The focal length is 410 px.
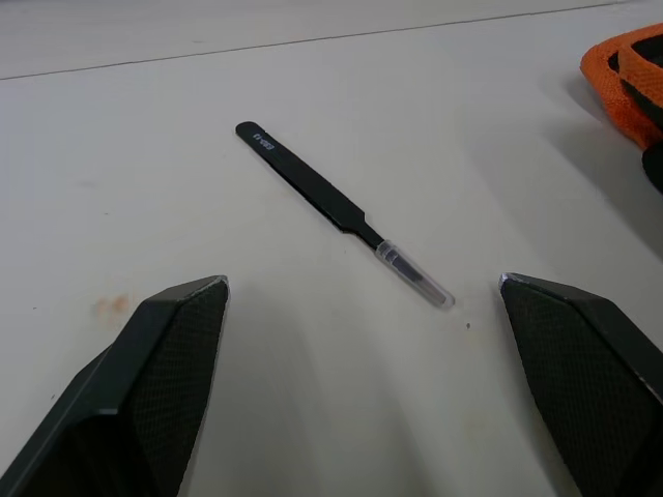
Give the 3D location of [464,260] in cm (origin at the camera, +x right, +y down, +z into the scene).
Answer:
(3.7, 0.4, 11.2)

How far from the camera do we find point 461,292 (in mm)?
106

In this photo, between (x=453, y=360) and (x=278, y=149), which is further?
(x=278, y=149)

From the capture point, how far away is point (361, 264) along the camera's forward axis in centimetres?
11.2

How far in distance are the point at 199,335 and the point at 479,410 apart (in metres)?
0.061

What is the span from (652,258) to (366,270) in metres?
0.081

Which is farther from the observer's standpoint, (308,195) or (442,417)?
(308,195)

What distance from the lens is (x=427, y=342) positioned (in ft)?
0.320

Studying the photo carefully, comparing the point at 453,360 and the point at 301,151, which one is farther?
the point at 301,151

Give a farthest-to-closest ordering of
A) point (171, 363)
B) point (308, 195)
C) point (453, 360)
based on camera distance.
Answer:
1. point (308, 195)
2. point (453, 360)
3. point (171, 363)

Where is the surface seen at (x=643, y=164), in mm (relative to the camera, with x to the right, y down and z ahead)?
(110, -29, 141)

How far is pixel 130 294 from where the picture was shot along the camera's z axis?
104 millimetres

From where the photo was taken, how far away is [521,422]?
0.281 ft

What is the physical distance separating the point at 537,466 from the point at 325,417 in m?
0.043

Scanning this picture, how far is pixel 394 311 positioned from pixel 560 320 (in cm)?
3.9

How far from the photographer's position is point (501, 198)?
0.425 feet

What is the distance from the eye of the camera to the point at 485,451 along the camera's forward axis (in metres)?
0.082

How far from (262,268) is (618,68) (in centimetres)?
16.0

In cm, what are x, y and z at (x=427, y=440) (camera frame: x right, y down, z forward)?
(2.0, 4.0, 8.4)

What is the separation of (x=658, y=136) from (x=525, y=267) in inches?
3.15

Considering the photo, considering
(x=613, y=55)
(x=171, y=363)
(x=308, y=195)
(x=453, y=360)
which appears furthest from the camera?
(x=613, y=55)

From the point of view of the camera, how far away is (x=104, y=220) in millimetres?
121

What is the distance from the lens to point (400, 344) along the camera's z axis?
3.82 inches
